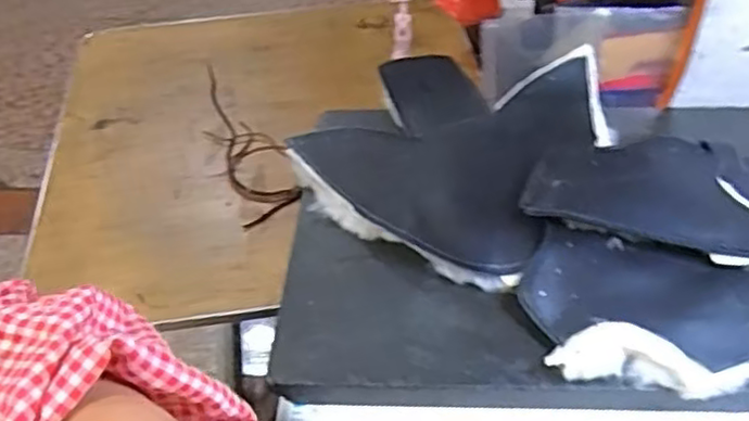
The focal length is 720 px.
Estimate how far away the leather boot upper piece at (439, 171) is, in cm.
54.3
